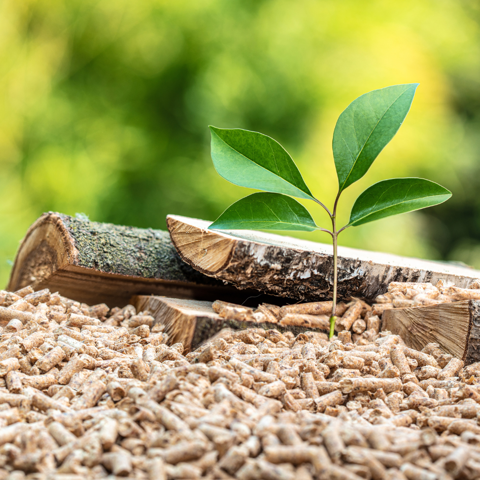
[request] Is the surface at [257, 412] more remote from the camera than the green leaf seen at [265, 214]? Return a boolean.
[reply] False
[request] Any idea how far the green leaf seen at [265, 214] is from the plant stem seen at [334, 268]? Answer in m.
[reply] Approx. 0.04 metres
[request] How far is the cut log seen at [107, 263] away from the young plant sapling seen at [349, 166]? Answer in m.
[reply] Approx. 0.14 metres
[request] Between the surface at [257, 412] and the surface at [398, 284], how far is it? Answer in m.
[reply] Approx. 0.13 metres
